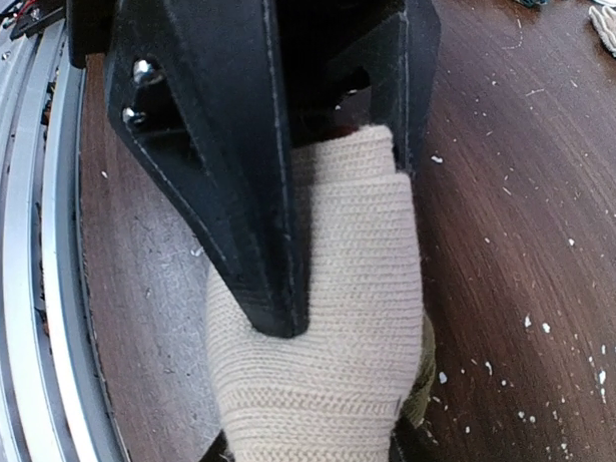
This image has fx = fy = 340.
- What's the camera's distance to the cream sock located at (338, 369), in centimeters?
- About 6.1 cm from the camera.
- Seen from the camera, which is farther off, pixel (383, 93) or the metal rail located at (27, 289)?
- The metal rail located at (27, 289) lies farther out.
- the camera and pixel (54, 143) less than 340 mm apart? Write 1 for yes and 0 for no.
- 1
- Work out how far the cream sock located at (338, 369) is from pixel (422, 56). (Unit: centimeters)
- That's roughly 7.7 cm.
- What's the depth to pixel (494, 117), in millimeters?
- 143 mm, roughly.
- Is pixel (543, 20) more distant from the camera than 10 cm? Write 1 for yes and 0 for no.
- 1
